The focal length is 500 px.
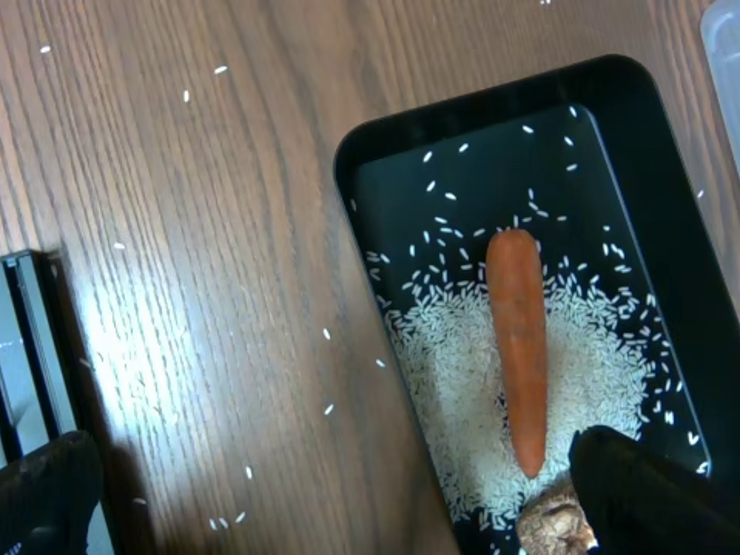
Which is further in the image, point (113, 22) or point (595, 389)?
point (595, 389)

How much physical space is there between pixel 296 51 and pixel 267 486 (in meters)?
0.239

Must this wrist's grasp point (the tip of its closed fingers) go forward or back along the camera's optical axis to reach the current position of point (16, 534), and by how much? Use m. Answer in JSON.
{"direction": "back", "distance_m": 0.027}

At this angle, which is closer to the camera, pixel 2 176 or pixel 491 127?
pixel 2 176

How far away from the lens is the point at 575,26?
315 mm

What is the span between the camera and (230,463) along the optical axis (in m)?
0.258

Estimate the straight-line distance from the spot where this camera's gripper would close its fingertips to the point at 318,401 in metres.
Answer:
0.179

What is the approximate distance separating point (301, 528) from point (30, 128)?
0.255 metres

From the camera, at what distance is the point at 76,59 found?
25.6 cm

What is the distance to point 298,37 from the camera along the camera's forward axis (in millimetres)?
280

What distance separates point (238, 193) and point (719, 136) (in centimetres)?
30.1

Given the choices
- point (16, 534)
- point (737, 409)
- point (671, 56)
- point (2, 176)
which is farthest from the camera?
point (671, 56)

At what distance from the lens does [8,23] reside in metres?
0.251

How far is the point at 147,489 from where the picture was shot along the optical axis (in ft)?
0.818

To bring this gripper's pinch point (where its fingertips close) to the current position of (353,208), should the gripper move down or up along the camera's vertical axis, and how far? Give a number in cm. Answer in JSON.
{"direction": "up", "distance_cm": 7.2}

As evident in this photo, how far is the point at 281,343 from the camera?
0.267m

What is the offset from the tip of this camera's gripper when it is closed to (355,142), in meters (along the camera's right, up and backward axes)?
(-0.001, 0.102, -0.157)

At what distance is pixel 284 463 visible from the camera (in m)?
0.264

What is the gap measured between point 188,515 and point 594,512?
22.5 centimetres

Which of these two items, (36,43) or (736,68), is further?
(736,68)

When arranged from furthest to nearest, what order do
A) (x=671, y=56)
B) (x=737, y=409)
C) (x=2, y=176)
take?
(x=671, y=56)
(x=737, y=409)
(x=2, y=176)

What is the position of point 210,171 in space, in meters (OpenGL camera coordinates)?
(-0.087, 0.057, -0.266)

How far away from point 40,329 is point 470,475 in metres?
0.234

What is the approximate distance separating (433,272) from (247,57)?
0.519 feet

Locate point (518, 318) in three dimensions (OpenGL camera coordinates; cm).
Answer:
(7.6, -2.1, -26.4)

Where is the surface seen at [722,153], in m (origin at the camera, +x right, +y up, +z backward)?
(0.221, 0.078, -0.328)

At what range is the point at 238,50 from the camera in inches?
10.75
